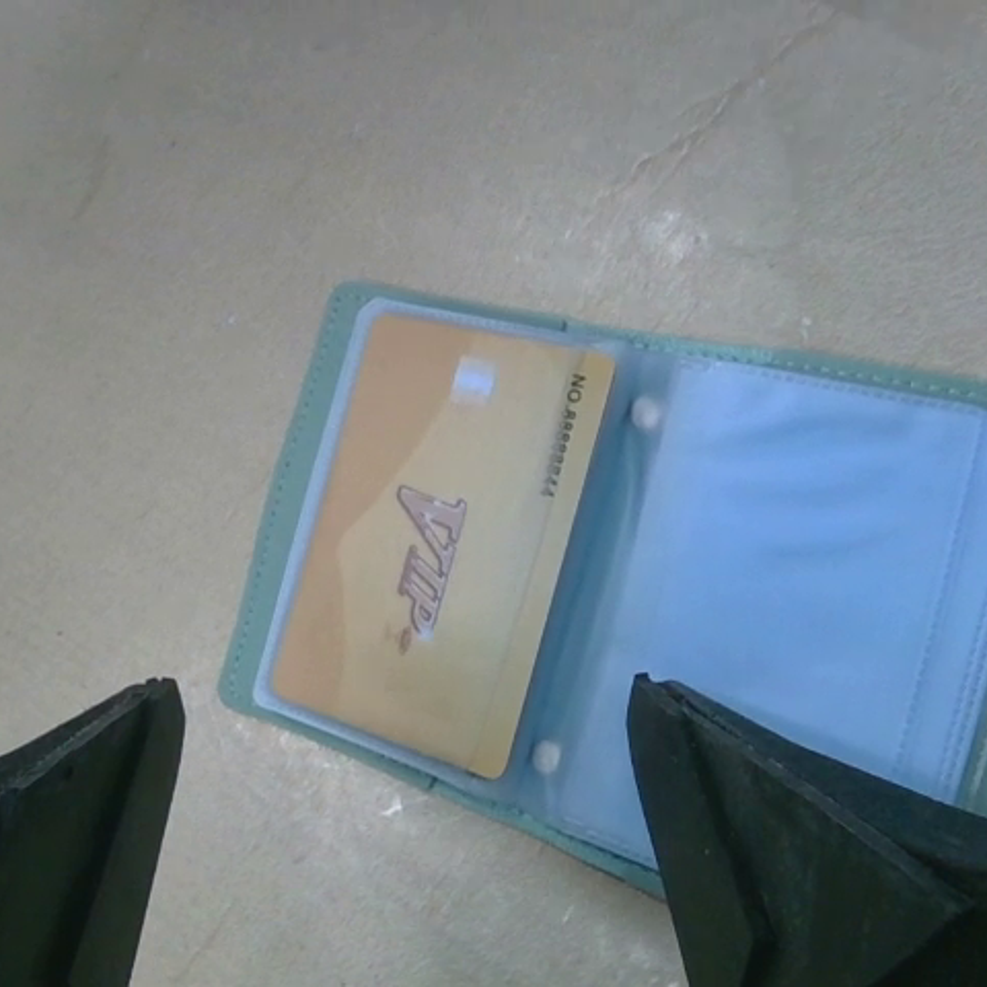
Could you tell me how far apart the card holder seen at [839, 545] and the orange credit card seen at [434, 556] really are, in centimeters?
The distance from the card holder seen at [839, 545] to the orange credit card seen at [434, 556] is 7.5 cm.
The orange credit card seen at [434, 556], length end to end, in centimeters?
Lengthwise, the orange credit card seen at [434, 556] comes in at around 8.5 cm.
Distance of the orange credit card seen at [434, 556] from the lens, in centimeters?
The depth of the orange credit card seen at [434, 556] is 18.3 cm.
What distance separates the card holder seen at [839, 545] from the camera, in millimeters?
The estimated depth of the card holder seen at [839, 545] from the camera is 156 mm.
